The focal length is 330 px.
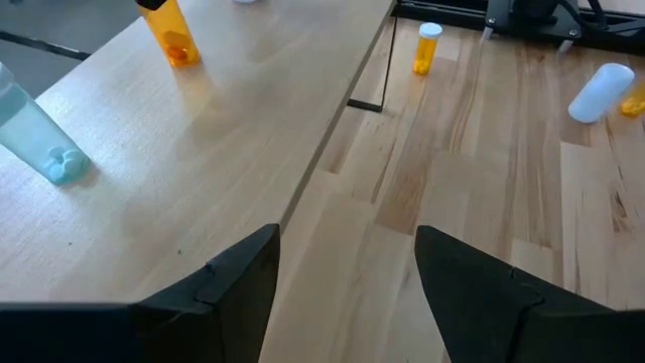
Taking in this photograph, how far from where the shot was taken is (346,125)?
39.6 cm

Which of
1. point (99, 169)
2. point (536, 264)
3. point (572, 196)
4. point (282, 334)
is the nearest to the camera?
point (99, 169)

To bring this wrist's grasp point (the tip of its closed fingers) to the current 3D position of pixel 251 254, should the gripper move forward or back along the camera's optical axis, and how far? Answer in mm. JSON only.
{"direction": "back", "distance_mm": 29}

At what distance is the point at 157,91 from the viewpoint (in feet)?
0.709

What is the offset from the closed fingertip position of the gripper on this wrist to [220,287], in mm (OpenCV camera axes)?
(-31, 1, -46)

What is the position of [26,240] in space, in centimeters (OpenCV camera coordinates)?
(-14.4, 2.7, 15.7)

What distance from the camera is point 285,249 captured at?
1.010 feet

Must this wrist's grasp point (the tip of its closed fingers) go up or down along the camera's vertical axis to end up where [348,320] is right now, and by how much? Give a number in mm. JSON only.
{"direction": "down", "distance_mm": 93}

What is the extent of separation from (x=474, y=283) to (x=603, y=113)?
1.399 ft

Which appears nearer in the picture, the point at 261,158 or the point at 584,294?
the point at 261,158

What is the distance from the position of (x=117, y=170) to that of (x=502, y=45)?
51.3 centimetres

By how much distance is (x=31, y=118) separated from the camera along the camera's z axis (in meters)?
0.152

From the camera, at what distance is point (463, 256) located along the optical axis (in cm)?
8.2

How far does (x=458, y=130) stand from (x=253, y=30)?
0.256m

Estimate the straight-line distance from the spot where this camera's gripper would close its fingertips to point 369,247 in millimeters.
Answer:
203

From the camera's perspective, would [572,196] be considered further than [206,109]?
Yes

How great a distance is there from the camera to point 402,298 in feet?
0.911

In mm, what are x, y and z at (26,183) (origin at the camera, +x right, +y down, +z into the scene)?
(-163, -1, 177)

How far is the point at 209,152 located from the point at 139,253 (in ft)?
0.209

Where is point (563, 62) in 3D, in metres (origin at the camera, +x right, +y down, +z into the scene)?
(0.330, -0.169, 0.445)

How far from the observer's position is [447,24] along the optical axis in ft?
1.660

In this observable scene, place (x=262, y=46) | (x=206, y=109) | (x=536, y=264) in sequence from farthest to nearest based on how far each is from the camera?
(x=536, y=264), (x=262, y=46), (x=206, y=109)

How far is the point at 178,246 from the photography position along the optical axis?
0.500ft

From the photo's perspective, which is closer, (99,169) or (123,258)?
(123,258)

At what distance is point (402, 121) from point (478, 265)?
1.108ft

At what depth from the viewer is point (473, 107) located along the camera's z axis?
1.326 ft

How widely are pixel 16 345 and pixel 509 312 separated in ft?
0.246
